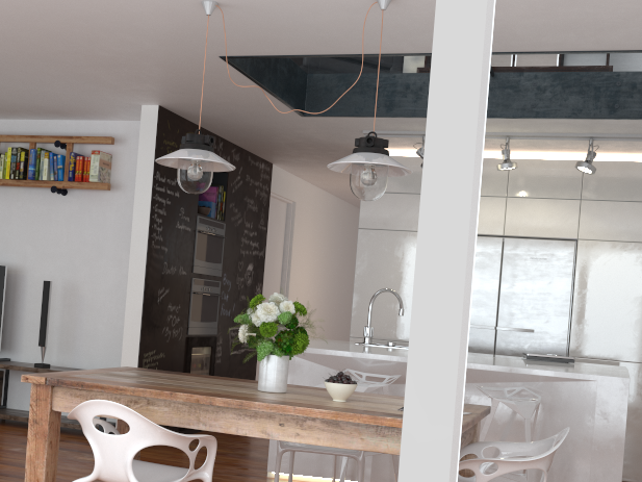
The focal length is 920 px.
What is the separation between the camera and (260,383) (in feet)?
13.3

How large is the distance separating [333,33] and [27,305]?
4075 mm

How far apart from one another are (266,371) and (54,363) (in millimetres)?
3925

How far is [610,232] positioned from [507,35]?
10.2ft

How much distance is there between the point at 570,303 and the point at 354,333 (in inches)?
69.0

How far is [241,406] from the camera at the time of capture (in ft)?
11.9

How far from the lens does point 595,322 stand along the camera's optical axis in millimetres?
7191

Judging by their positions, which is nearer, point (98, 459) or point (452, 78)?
point (452, 78)

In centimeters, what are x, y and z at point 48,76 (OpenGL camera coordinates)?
(-180, 108, -610)

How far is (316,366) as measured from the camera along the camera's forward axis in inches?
230

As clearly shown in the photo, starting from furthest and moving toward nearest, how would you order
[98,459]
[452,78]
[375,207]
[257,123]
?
[375,207], [257,123], [98,459], [452,78]

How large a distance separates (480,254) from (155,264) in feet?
8.55

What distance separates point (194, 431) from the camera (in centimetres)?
759

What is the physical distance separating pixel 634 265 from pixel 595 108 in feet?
5.15

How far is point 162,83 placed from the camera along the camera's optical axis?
607cm

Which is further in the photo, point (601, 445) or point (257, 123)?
point (257, 123)

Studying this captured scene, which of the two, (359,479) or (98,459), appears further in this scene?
(359,479)

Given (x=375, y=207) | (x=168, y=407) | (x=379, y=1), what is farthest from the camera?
(x=375, y=207)

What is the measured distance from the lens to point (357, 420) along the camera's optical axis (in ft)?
11.4

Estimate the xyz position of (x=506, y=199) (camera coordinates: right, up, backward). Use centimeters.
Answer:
(148, 33, -748)

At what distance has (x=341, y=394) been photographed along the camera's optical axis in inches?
153

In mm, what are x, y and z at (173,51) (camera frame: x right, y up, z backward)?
(-838, 1068, -5273)

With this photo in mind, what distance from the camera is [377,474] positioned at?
5739 millimetres
